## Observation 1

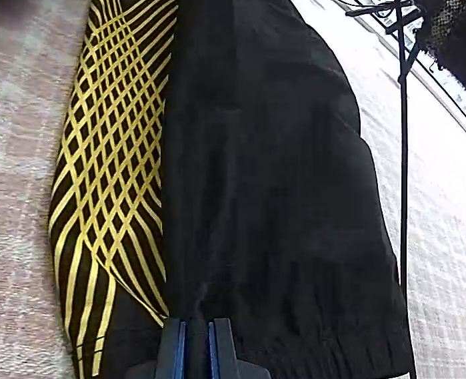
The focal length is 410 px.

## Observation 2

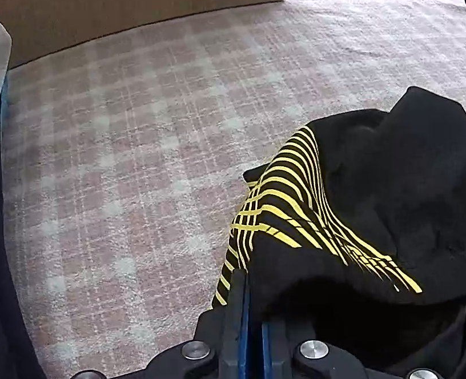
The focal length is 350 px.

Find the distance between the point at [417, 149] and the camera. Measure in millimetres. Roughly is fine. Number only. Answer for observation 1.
588
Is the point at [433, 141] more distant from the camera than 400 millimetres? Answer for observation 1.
Yes
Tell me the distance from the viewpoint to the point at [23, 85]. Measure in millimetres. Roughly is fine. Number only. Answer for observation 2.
285
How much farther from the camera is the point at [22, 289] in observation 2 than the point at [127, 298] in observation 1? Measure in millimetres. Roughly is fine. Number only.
45
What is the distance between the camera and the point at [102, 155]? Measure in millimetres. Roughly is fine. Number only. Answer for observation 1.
164
